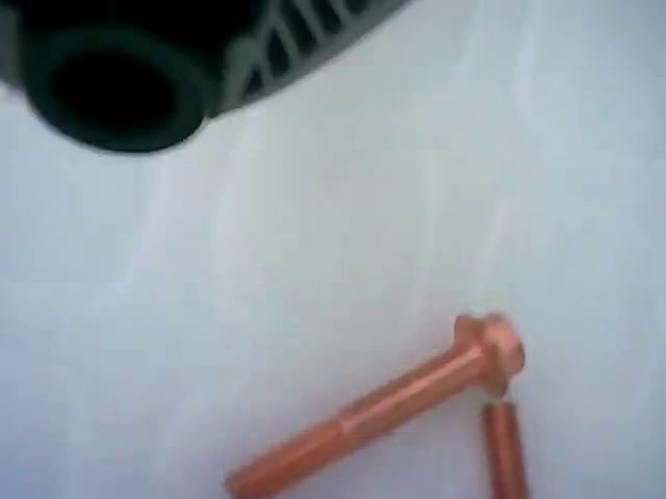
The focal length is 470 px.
Query: How far off is the spot at pixel (642, 68) from whoever took this picture in millimeters?
Result: 222 millimeters
Query: What's the camera's distance to the spot at pixel (633, 61) in millimeters?
Result: 222 millimeters
Query: how far away is the spot at pixel (617, 24) from the camera in this shot
(Unit: millimeters)
Result: 221 millimeters
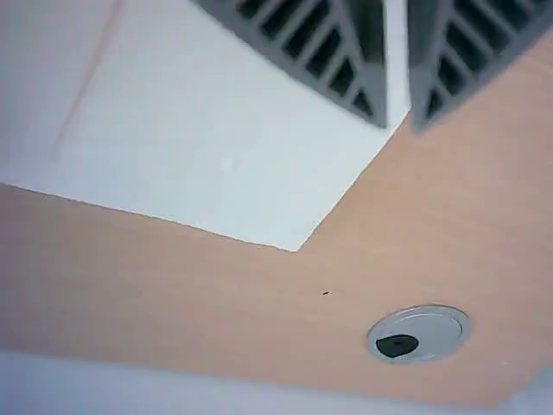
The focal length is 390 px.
Query: How far off is the spot at pixel (415, 364) from whoever took this picture in millimeters?
Result: 315 millimeters
